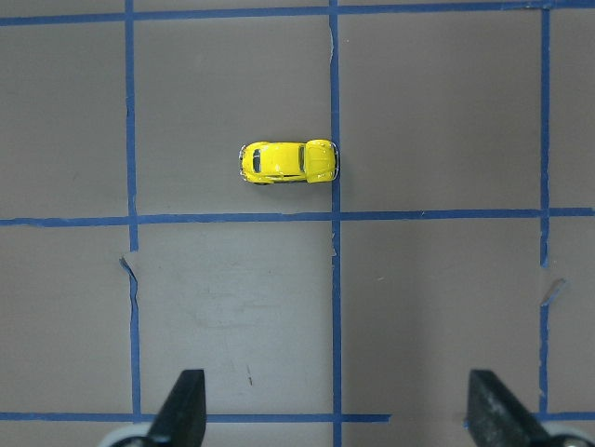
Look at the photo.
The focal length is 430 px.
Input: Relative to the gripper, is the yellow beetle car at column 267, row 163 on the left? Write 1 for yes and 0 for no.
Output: 1
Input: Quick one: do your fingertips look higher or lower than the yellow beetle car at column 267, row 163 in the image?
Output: lower
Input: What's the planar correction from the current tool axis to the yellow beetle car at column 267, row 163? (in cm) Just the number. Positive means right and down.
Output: [-5, -9]
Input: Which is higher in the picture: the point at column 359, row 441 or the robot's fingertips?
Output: the robot's fingertips
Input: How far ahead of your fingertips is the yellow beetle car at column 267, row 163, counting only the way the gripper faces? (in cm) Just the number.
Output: 32
